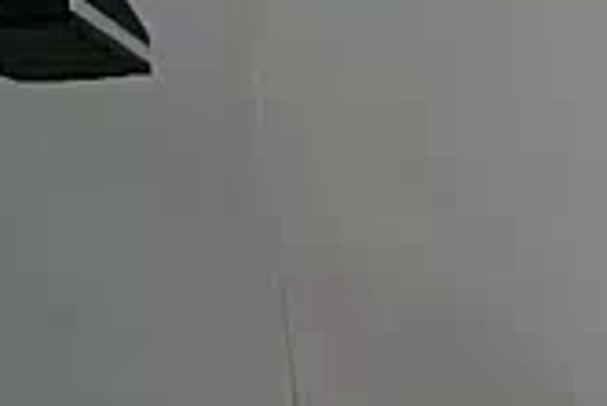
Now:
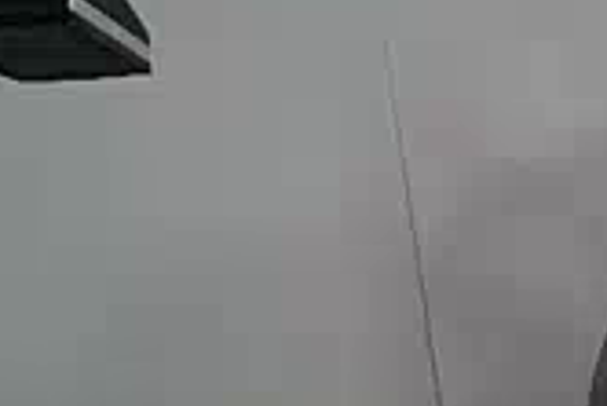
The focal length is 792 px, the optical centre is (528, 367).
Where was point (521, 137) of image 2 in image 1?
[399, 323]
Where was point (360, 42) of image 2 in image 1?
[252, 234]
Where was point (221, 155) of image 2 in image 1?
[113, 329]
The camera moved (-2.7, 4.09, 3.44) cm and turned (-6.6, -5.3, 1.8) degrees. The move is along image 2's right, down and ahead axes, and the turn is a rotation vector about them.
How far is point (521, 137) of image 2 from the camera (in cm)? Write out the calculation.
Match in image 1: (399, 323)
Lens distortion: small
Without the rotation = (399, 323) rotated by (6.6, 5.3, -1.8) degrees = (469, 234)
Shift in y = 234 - 137 = 97 px
Pixels from centre = 234 - 367 = -133 px
Depth = (focal length × move down - pixels from centre × move ahead) / shift = (792 × 4.09 - (-133) × 3.44) / 97 = (3239.28 - (-457.52)) / 97 = 3696.8 / 97 = 38.1 cm
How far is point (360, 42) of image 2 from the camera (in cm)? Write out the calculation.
Match in image 1: (252, 234)
Lens distortion: small
Without the rotation = (252, 234) rotated by (6.6, 5.3, -1.8) degrees = (321, 151)
Shift in y = 151 - 42 = 109 px
Pixels from centre = 151 - 367 = -216 px
Depth = (focal length × move down - pixels from centre × move ahead) / shift = (792 × 4.09 - (-216) × 3.44) / 109 = (3239.28 - (-743.04)) / 109 = 3982.32 / 109 = 36.5 cm
